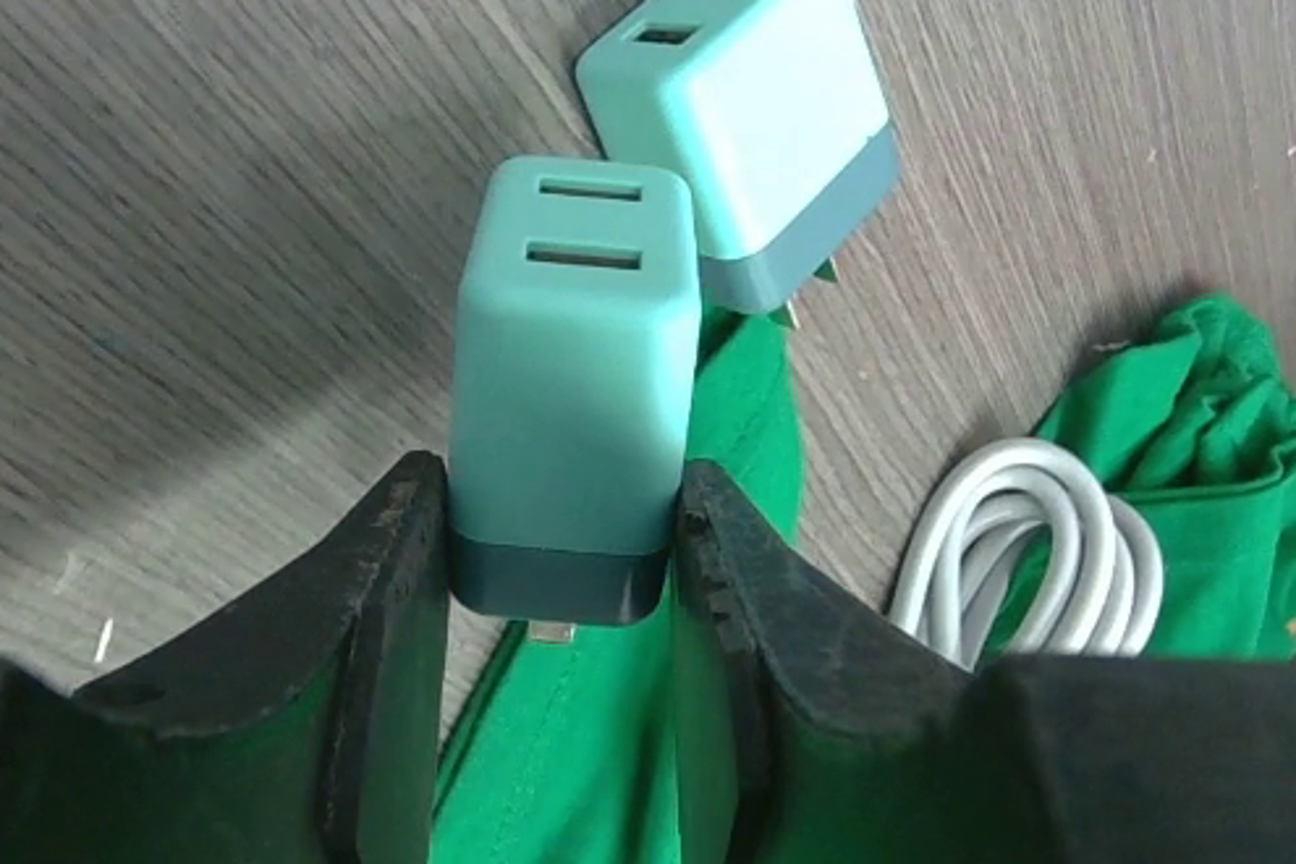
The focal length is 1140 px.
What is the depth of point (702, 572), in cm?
10.1
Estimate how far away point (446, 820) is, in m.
0.190
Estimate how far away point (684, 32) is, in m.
0.162
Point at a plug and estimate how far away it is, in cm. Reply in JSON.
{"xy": [579, 281], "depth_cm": 11.2}
